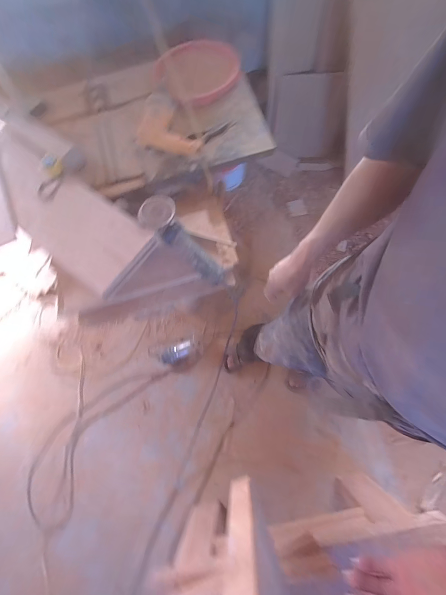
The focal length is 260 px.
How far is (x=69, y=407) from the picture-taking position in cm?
134.0

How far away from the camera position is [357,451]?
1.235m

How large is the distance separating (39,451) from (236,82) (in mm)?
1810

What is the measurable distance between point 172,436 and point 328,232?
1.141 meters

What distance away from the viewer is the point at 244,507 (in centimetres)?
51.0

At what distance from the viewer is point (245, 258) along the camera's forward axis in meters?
1.415

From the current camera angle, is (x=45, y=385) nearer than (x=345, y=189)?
No

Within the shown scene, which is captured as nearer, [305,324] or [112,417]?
[305,324]

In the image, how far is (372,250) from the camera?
1.076 feet

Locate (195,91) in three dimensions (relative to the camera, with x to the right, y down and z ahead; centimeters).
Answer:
(-8.8, -65.4, 79.3)

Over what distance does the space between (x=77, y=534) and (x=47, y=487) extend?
0.320m

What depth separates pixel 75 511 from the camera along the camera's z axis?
1.266 metres

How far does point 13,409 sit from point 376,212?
1.763 metres

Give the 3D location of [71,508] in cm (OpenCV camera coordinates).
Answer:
(-71.2, 98.5, 126.3)

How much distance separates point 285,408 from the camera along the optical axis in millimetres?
1295

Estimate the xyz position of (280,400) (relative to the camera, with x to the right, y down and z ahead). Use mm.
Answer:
(291, 514, 1305)

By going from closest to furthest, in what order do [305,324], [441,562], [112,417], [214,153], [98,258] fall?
[441,562], [305,324], [98,258], [214,153], [112,417]

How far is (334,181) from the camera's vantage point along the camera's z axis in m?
1.540

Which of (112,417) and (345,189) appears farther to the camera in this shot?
(112,417)

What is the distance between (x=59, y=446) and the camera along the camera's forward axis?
1.321 m

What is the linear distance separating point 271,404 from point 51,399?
3.646 ft

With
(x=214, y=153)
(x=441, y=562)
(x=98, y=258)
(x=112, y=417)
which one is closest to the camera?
(x=441, y=562)

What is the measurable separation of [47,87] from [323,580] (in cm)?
166.1
